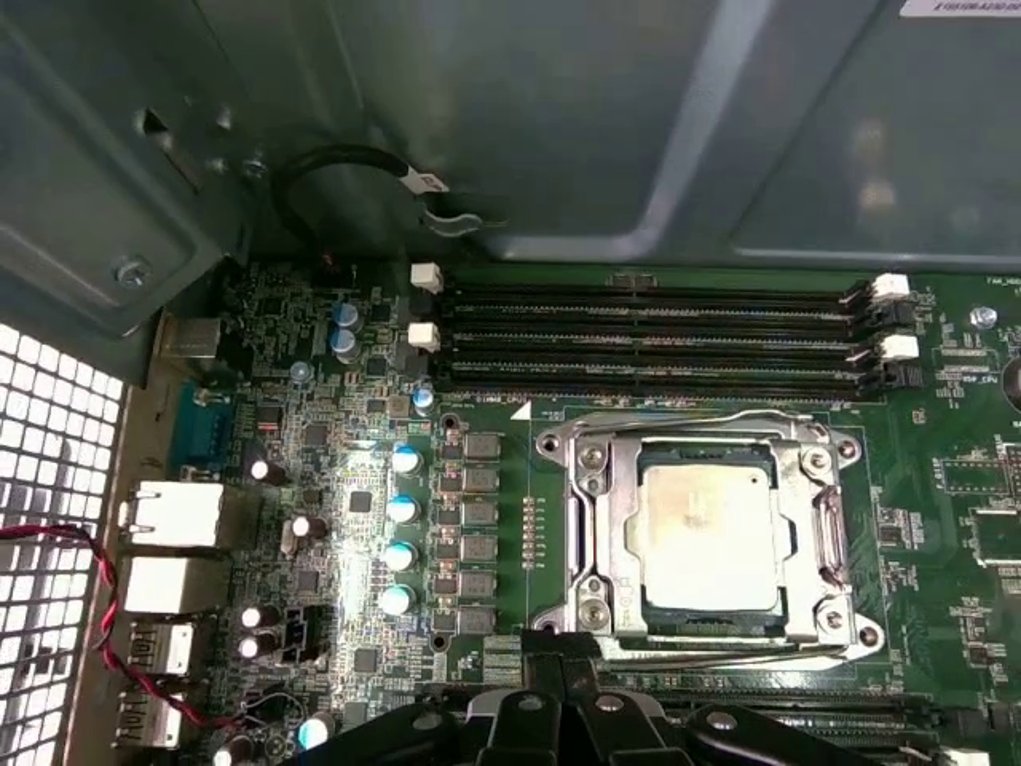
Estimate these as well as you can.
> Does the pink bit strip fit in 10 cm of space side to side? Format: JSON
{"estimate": null}
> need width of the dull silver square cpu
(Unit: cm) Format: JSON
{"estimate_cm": 4.3}
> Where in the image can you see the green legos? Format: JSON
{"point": null}
